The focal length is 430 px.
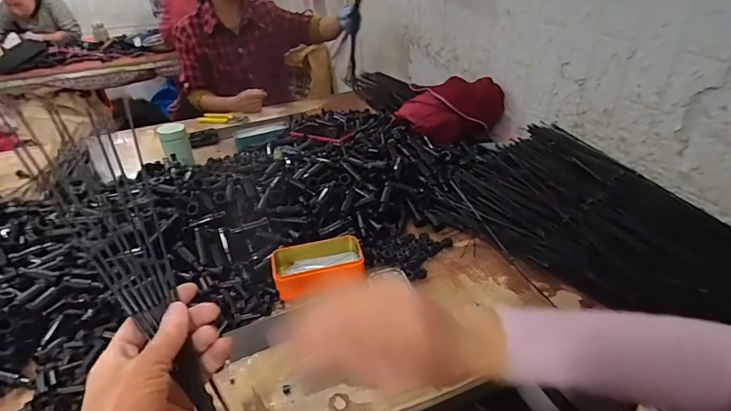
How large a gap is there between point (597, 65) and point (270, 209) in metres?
0.628

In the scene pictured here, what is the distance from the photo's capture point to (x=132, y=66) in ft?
6.726

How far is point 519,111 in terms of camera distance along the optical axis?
961 millimetres

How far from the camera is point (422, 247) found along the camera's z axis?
732 millimetres

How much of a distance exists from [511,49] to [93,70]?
1.930 metres

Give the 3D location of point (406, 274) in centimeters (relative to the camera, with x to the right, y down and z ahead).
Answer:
(6.6, 11.0, 67.6)

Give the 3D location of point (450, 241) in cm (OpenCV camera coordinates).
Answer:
(14.7, 6.2, 73.9)

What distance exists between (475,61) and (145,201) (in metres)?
0.801

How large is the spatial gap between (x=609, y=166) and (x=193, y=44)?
1.191 m

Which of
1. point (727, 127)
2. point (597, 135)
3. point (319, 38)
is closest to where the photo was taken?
point (727, 127)

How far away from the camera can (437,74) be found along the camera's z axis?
4.035 feet

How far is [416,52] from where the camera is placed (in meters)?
1.303

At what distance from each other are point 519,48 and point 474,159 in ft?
0.861

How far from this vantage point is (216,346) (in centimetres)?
30.1

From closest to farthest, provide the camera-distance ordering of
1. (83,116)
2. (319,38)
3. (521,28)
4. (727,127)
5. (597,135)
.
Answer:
(727,127) < (597,135) < (521,28) < (319,38) < (83,116)

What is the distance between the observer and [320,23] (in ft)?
4.509

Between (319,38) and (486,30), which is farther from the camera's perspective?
(319,38)

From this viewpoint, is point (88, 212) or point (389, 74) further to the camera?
point (389, 74)

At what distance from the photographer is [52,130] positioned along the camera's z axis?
6.654ft

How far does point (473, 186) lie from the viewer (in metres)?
0.804

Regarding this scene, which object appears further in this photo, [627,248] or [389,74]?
[389,74]

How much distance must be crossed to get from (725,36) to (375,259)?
1.831ft

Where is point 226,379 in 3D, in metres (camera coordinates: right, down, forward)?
(-0.175, 0.220, 0.538)
